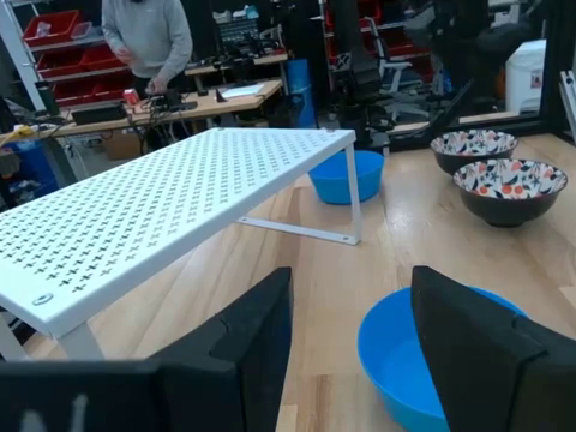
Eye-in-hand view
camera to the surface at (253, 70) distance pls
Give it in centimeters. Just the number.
336.8
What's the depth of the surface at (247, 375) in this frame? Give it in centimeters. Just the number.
6.2
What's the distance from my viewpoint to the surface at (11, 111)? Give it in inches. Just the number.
90.0
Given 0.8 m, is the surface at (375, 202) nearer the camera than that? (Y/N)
Y
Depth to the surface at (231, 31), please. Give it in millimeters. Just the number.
3177
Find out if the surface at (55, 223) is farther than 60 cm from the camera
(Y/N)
N
